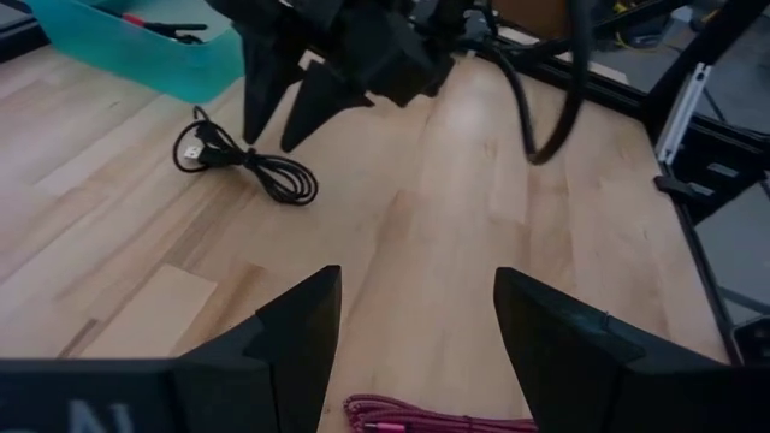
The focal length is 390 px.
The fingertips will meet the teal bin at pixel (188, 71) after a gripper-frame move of 0.199 m to the left, 0.063 m up and 0.293 m forward.
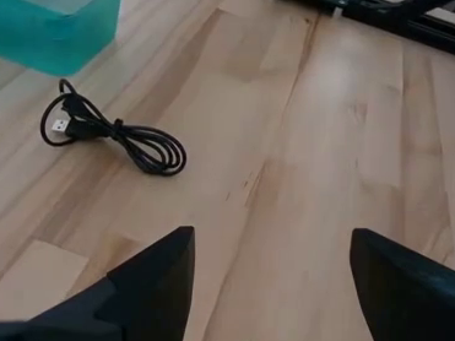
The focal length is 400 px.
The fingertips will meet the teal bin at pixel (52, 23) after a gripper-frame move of 0.181 m to the left, 0.067 m up and 0.283 m forward.
